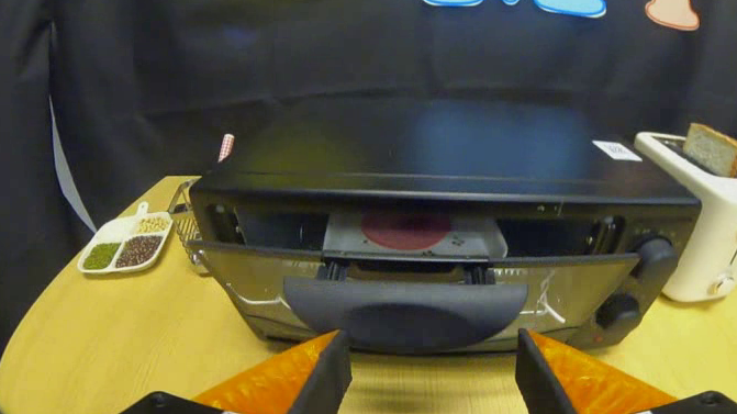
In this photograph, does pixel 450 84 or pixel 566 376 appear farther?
pixel 450 84

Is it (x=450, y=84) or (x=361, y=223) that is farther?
(x=450, y=84)

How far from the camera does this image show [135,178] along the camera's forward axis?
27.41 inches

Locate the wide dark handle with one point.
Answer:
(405, 312)

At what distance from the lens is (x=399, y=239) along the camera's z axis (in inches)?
7.40

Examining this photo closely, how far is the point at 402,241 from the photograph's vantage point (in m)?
0.19

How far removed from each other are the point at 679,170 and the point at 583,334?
0.22 metres

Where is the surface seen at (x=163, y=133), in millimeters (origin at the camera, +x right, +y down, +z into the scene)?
(-462, -177, 687)

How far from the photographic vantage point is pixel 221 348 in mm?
287

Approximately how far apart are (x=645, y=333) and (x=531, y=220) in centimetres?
22.3

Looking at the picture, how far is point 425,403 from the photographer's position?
0.22 m

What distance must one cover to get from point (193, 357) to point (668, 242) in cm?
38.9

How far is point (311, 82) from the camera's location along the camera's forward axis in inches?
24.65

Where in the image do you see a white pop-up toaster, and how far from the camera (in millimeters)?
[717,233], 209 millimeters

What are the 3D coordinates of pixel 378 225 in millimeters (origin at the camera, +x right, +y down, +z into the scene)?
(5, 11, 190)

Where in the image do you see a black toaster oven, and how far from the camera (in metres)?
[433, 178], 0.192 metres

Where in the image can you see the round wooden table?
[90, 342]

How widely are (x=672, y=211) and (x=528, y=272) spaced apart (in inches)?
4.24

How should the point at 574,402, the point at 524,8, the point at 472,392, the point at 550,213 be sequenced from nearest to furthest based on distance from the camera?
the point at 574,402 < the point at 550,213 < the point at 472,392 < the point at 524,8

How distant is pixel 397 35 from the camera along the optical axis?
57.3 centimetres

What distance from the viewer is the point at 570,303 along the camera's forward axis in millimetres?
171
